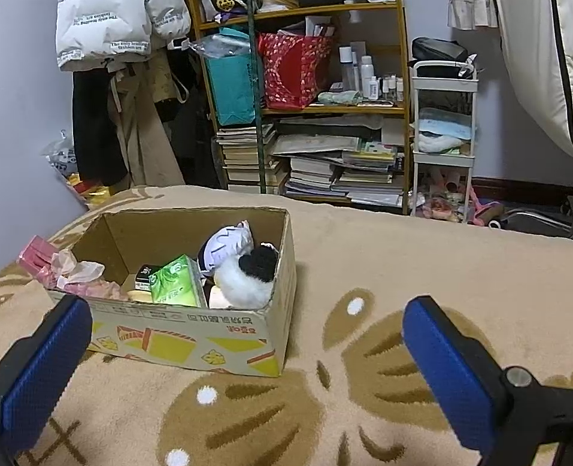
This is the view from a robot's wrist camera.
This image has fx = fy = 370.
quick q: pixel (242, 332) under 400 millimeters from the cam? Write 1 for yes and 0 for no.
1

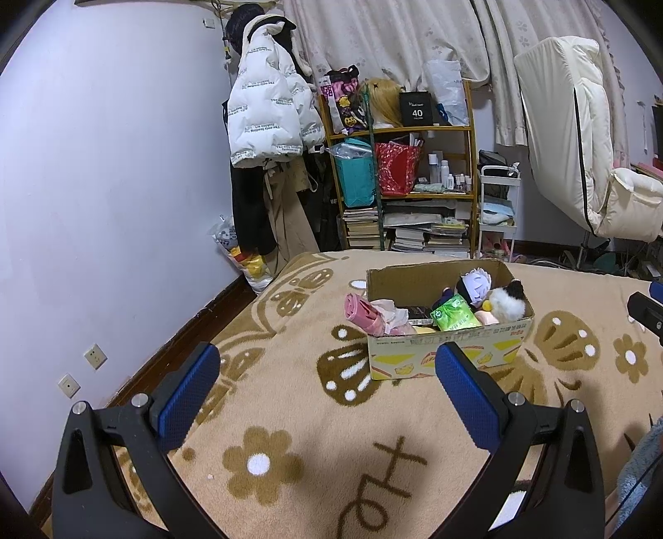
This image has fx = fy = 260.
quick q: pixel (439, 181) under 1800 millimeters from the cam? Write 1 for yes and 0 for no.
1

